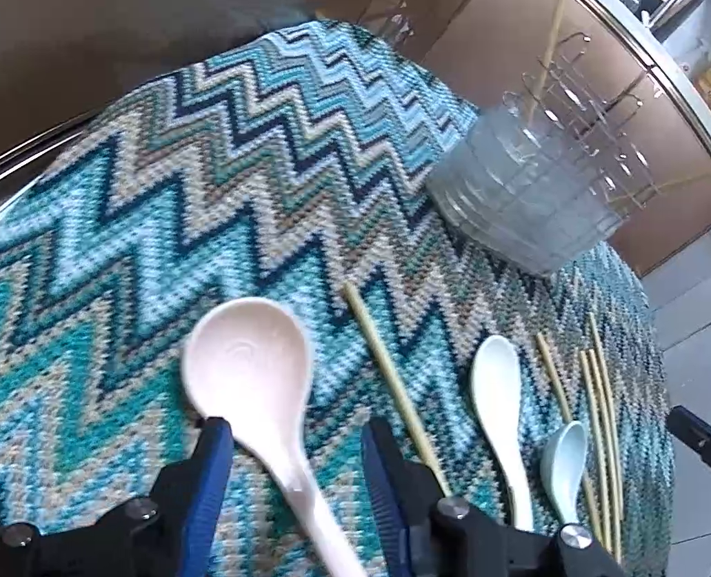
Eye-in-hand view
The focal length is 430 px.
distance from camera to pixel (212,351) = 14 cm
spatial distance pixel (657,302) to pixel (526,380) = 101 cm
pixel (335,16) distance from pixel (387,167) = 28 cm
